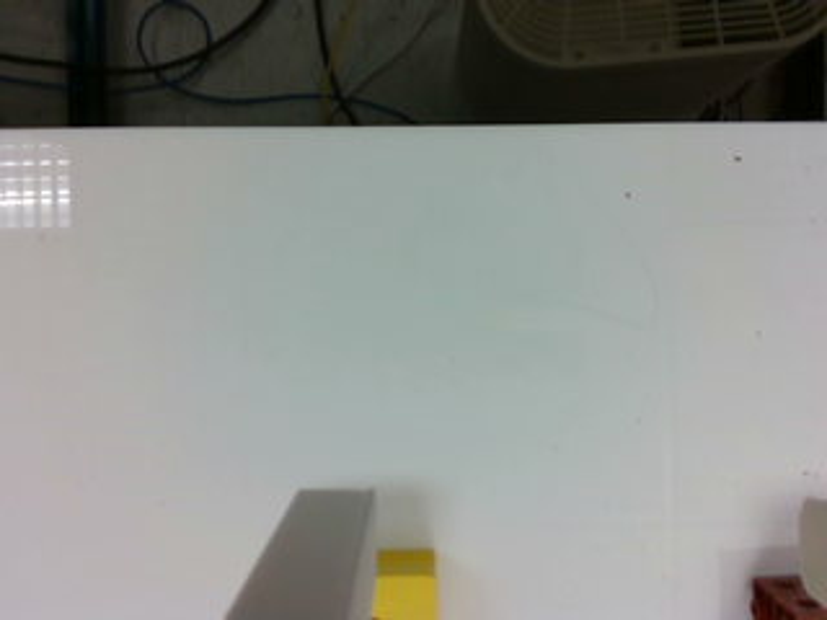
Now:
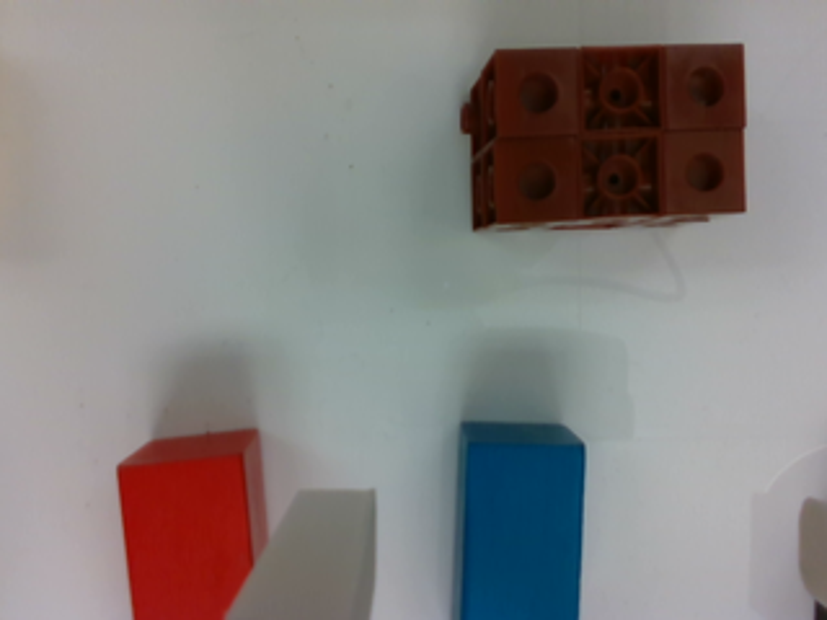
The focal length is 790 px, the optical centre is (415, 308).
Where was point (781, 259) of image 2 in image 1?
out of view
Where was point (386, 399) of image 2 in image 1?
out of view
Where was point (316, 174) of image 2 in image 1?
out of view
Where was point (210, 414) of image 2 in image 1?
out of view
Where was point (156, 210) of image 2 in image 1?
out of view
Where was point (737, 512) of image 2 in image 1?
out of view
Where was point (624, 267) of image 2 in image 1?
out of view
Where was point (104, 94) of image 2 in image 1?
[525, 586]
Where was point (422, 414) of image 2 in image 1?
out of view
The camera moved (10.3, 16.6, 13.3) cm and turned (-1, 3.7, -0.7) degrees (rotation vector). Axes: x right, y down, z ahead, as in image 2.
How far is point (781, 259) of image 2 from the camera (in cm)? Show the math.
Match in image 1: out of view, so can't triangulate
Estimated depth: about 21.8 cm
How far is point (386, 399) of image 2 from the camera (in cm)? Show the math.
Match in image 1: out of view, so can't triangulate
Estimated depth: about 21.3 cm
